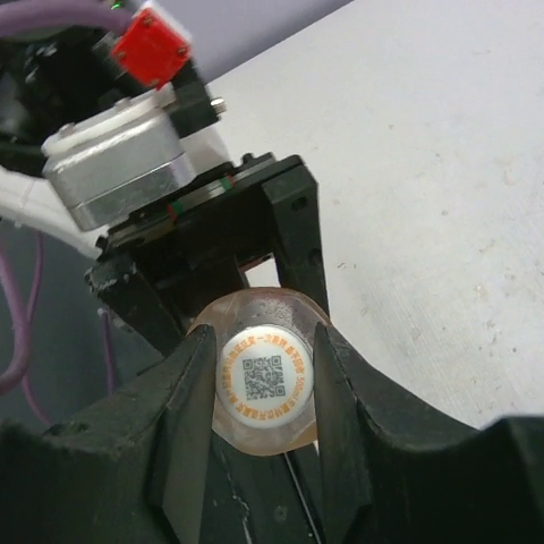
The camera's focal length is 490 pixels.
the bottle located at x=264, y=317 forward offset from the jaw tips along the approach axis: 0.007 metres
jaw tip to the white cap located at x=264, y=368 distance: 0.014 metres
